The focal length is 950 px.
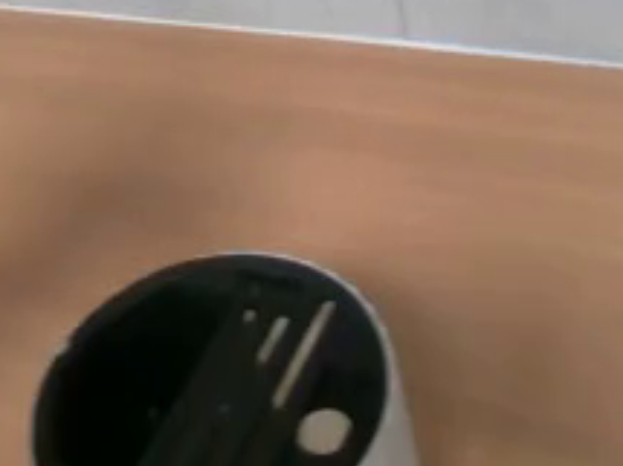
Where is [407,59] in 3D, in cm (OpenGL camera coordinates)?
(7.8, 14.4, -81.2)

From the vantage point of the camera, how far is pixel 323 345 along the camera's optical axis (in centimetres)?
38.7

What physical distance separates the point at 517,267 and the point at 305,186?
0.19 metres

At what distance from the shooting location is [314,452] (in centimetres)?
35.5

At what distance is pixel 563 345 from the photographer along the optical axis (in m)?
0.62

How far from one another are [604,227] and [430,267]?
0.13 meters

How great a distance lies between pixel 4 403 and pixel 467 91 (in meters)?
0.43

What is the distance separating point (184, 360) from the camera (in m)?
0.41

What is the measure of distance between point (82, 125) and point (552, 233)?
44.4 cm

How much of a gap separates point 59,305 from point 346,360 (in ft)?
1.33

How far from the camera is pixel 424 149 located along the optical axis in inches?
29.83

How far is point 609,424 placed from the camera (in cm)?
56.5

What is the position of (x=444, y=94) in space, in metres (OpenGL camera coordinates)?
(0.106, 0.111, -0.784)

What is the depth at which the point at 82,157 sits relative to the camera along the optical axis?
0.86 metres

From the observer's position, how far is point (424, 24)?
2.629 feet

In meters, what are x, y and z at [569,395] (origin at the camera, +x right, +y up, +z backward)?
(0.159, -0.101, -0.586)

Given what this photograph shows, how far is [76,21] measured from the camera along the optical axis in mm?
965

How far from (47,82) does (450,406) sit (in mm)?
544
